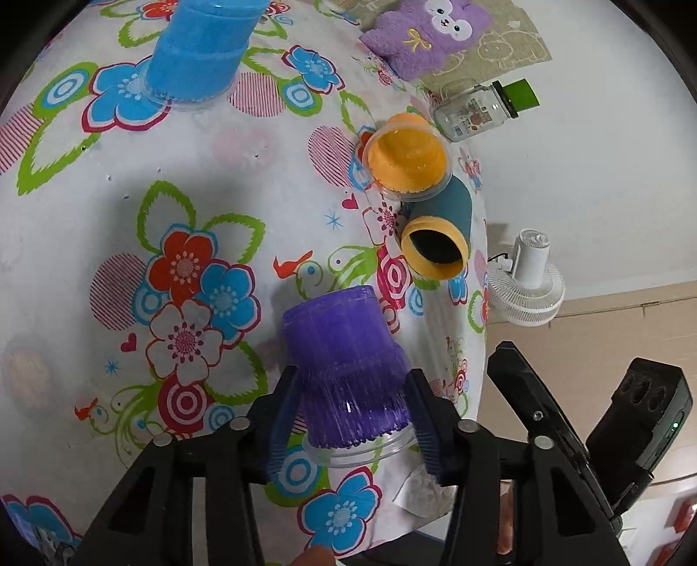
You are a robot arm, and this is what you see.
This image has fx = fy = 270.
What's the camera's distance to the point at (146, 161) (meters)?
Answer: About 0.101 meters from the camera.
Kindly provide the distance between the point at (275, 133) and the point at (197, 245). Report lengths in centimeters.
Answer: Close to 10.3 centimeters.
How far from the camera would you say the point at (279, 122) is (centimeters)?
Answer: Close to 16.3 centimeters.
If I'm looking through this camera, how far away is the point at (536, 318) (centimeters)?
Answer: 62.7 centimeters.
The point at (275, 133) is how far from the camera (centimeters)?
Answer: Somewhere near 16.0 centimeters.
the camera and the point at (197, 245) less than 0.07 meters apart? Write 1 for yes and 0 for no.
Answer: 0
